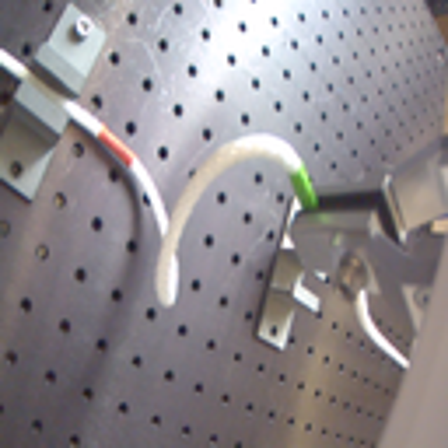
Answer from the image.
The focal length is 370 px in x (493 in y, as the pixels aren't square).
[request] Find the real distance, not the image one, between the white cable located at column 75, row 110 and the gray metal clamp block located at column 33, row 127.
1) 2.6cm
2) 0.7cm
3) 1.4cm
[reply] 1
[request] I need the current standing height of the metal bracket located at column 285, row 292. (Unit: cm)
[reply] 2.9cm
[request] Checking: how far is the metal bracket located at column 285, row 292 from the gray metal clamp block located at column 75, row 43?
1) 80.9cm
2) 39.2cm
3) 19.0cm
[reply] 3
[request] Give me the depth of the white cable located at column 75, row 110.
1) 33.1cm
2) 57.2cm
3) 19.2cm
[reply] 3
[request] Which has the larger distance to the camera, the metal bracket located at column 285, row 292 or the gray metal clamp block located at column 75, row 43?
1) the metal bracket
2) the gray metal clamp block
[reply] 1
